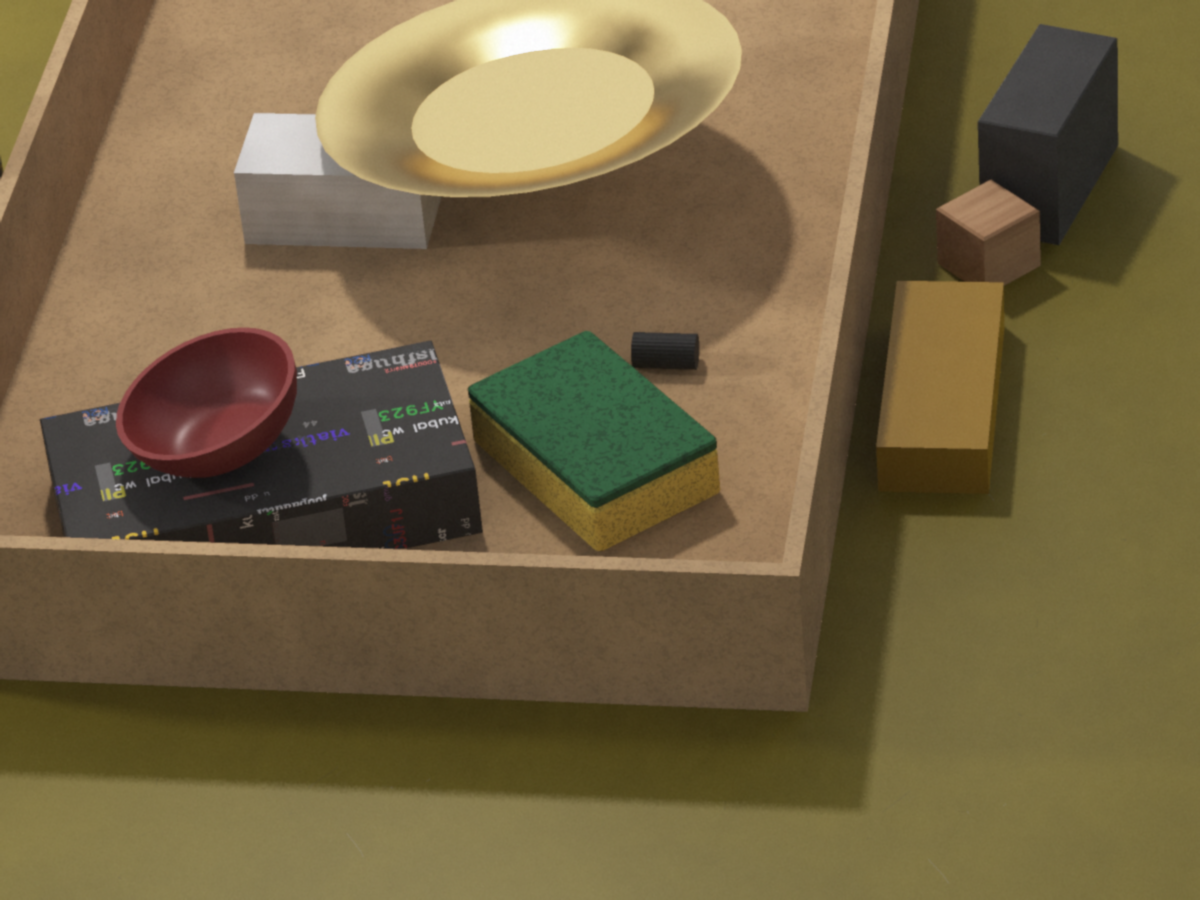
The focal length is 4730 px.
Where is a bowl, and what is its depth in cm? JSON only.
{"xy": [210, 403], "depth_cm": 209.3}
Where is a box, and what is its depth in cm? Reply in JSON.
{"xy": [309, 486], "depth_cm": 205.6}
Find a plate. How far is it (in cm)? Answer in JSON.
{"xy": [525, 92], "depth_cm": 225.4}
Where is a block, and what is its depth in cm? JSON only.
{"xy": [319, 194], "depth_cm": 223.6}
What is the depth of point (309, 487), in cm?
205.6
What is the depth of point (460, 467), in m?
2.059
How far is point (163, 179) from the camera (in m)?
2.307
